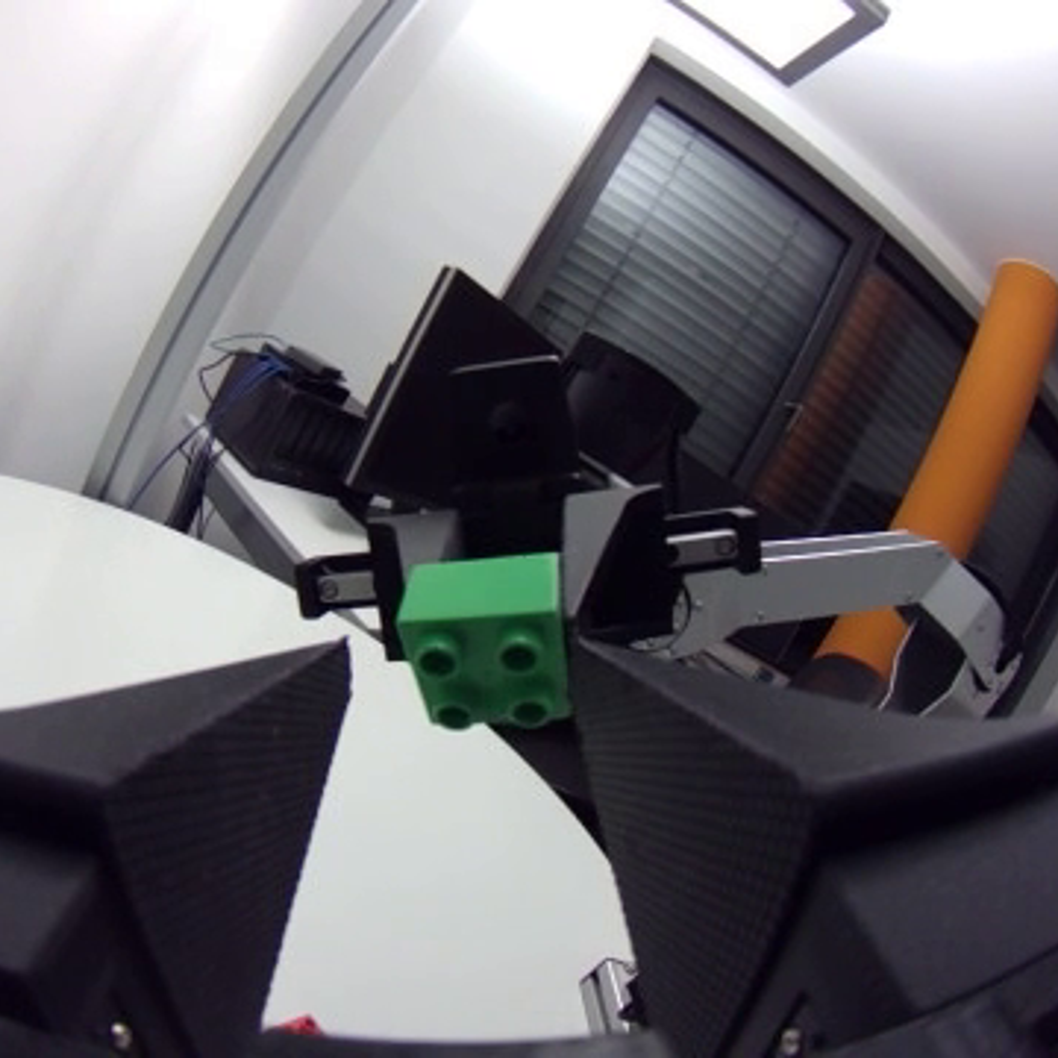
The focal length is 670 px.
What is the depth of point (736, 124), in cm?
250.7
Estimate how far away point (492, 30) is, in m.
2.00
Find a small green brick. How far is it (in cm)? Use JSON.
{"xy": [480, 618], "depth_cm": 12.4}
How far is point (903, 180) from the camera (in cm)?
229.3
